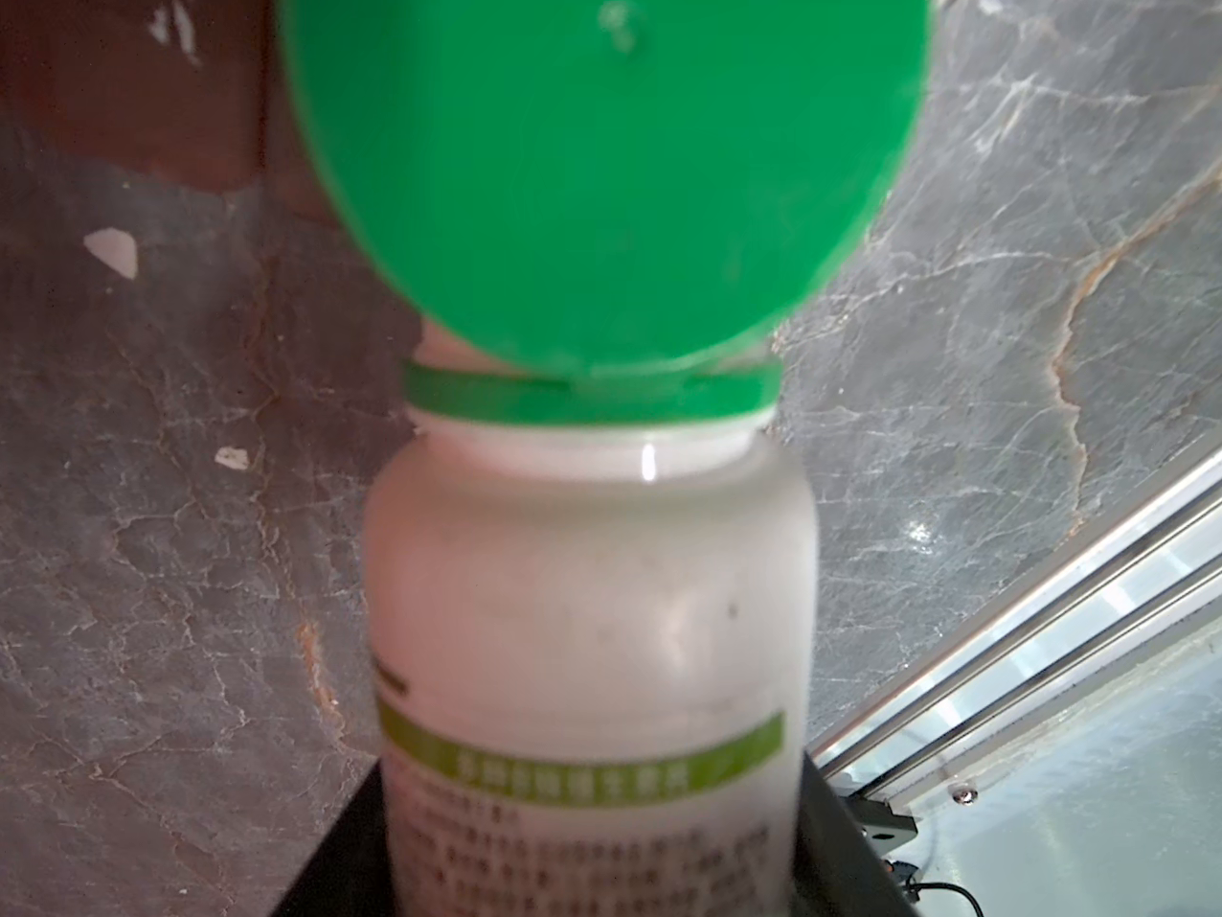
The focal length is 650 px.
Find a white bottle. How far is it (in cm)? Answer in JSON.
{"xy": [592, 598], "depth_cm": 5.3}
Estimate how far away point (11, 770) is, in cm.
23.3
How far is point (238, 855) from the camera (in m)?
0.295
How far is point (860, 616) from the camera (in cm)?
19.7
